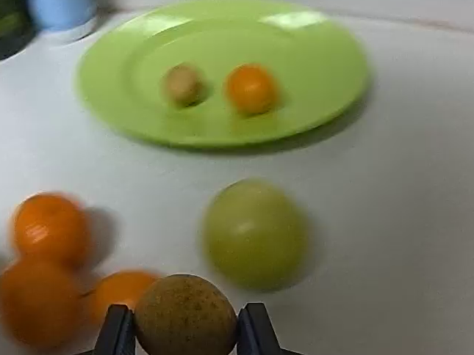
Question: bigger irl: the brown fruit at pixel x=184, y=317 or the big green fruit at pixel x=253, y=232?
(a) the big green fruit
(b) the brown fruit
Answer: a

Question: Horizontal direction for moving the brown fruit at pixel x=184, y=317 to the green plate at pixel x=315, y=59? (left/right)
(a) right
(b) left
Answer: a

Question: The brown fruit at pixel x=184, y=317 stays put while the green plate at pixel x=315, y=59 is moved to it. Is that move closer to the camera or farther from the camera?
(a) farther
(b) closer
Answer: b

Question: depth relative to the camera, the green plate at pixel x=315, y=59 vs the big green fruit at pixel x=253, y=232: farther or closer?
(a) closer
(b) farther
Answer: b

Question: Hey, in this wrist-cam shot, is the brown fruit at pixel x=184, y=317 down or up from the green plate at pixel x=315, y=59?
(a) up
(b) down
Answer: b

